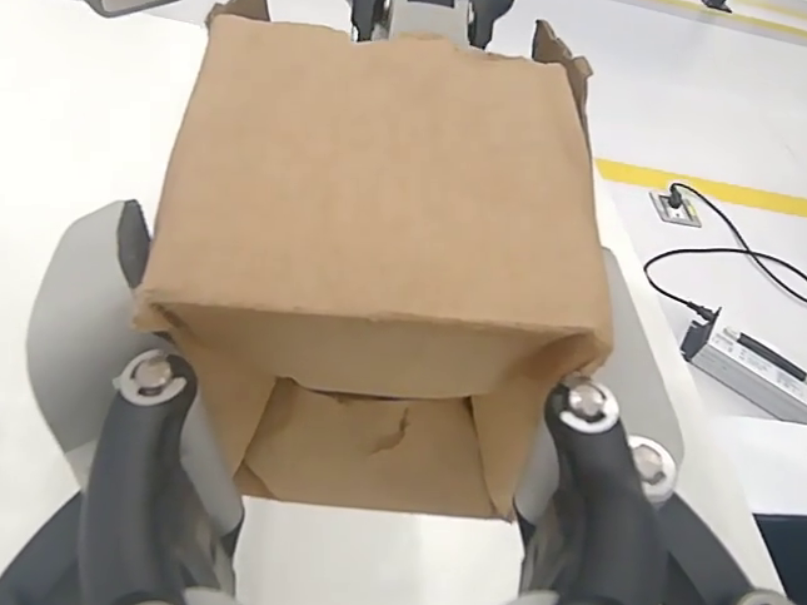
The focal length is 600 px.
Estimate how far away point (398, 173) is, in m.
0.102
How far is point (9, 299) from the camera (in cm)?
31.8
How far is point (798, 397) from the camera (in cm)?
114.7
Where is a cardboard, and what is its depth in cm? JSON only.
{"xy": [374, 271], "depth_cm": 9.4}
